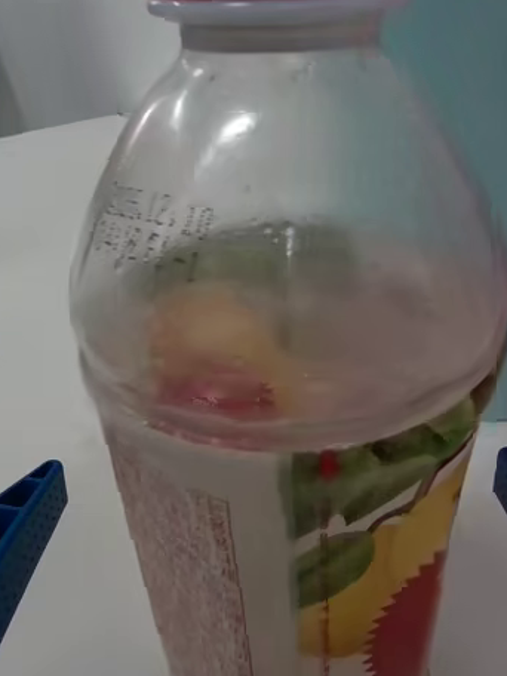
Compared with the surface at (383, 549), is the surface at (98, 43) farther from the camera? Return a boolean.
true
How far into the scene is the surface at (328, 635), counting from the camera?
The depth is 0.095 m.
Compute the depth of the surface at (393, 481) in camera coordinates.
0.077 m or so.
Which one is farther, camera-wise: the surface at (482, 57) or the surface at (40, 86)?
The surface at (40, 86) is the farther one.
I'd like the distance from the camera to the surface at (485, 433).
That's 0.258 m.
